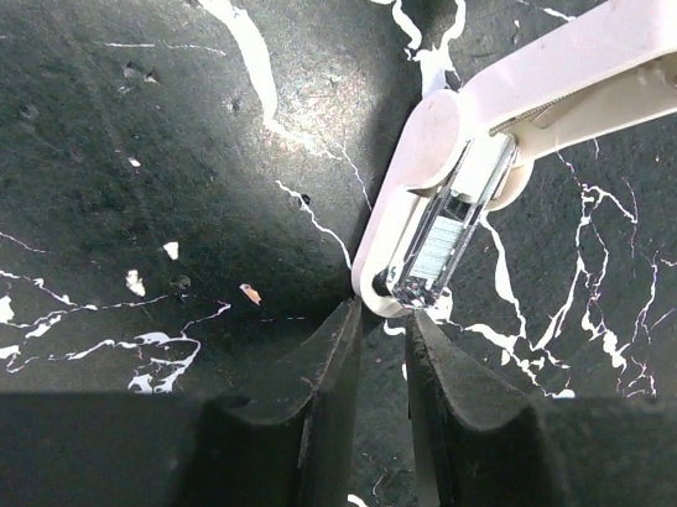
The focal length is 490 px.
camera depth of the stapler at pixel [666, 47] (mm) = 78
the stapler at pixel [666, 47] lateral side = right
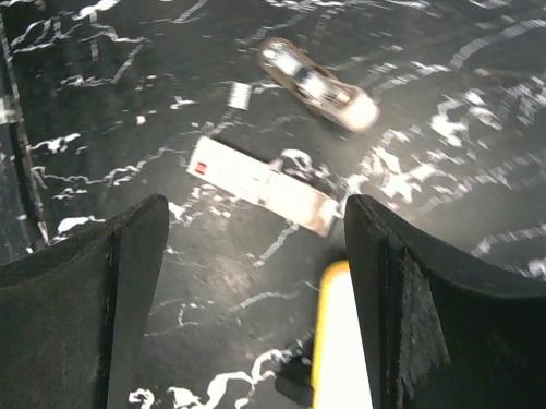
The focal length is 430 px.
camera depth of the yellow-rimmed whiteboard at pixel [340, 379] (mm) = 272
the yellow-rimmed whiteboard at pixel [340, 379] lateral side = right
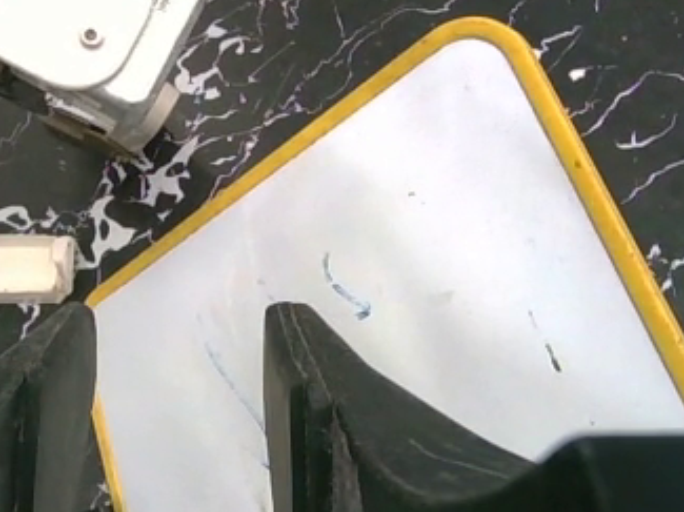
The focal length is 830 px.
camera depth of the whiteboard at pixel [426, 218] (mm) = 230
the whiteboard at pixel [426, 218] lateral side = right
